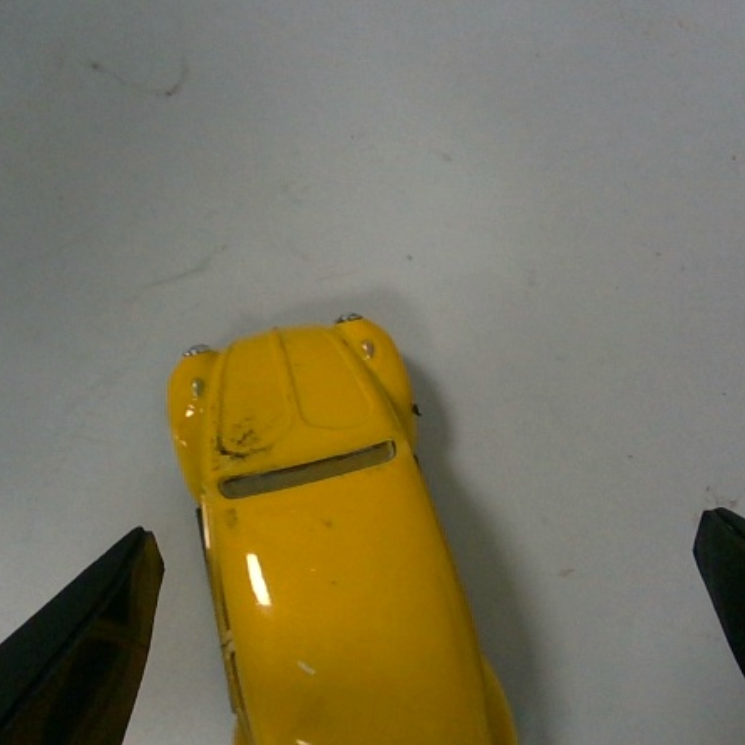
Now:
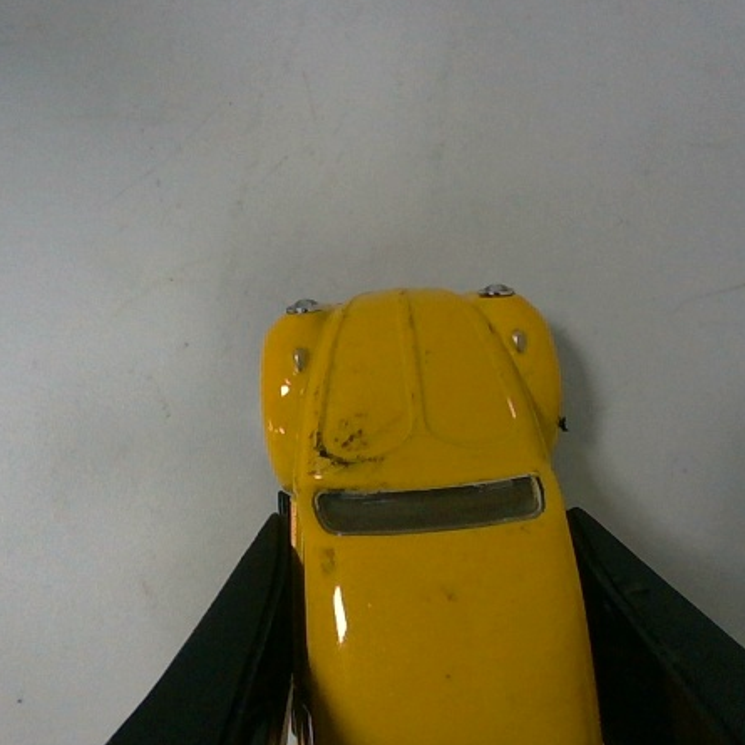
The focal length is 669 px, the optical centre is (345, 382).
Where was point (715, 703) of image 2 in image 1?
on the gripper
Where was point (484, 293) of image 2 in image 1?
moved
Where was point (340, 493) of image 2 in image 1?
moved
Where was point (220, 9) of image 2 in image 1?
[76, 533]
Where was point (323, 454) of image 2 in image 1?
moved
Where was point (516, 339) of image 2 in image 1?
moved
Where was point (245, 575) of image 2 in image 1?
on the gripper
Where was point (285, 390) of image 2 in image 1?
moved
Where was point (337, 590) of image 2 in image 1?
moved
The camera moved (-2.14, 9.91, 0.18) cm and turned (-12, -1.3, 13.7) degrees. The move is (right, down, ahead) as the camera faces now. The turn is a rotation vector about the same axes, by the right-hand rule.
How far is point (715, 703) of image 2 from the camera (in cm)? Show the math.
Match in image 1: it moves with the camera, so can't triangulate
Estimated depth ≈ 6.3 cm
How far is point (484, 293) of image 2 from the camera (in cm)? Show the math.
Match in image 1: it moved, so can't triangulate
Estimated depth ≈ 10.6 cm
